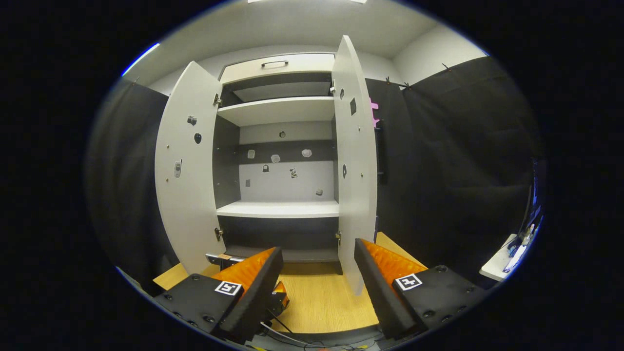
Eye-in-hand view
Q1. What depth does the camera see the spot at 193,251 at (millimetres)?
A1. About 322 mm.

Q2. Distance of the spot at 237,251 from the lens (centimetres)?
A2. Around 53.7 cm.

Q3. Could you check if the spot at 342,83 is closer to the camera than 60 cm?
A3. yes

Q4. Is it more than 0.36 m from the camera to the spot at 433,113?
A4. yes

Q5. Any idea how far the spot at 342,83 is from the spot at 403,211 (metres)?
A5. I'd say 1.020 m.

